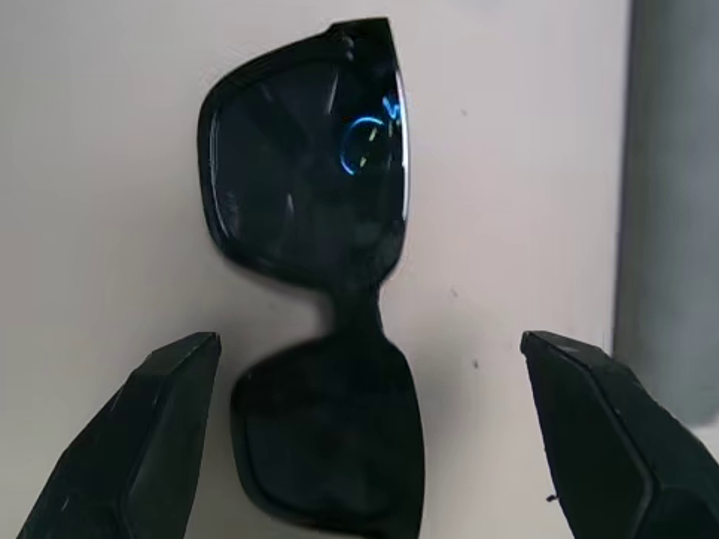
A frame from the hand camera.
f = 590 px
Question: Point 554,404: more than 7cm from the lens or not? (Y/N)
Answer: Y

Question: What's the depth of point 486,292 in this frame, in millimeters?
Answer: 187mm

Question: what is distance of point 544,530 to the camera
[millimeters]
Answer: 216mm

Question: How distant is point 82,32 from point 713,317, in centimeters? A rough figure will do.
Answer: 20cm

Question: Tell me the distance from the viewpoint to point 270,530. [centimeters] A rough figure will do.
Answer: 17cm

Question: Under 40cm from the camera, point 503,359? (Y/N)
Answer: Y

